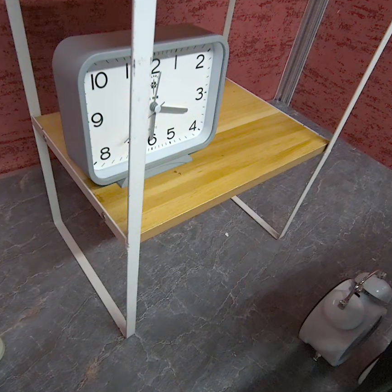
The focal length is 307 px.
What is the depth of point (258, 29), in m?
0.691
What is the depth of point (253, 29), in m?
0.682
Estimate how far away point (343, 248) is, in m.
0.493
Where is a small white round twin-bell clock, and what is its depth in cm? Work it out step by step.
Location: (343, 319)
Endpoints: (314, 348), (385, 279)
Size in the image = sqrt((385 - 314)**2 + (348 - 279)**2) = 99 px
Actual size ~ 10.0 cm
Distance = focal length * actual size / size in the image = 307 * 10.0 / 99 = 31.0 cm
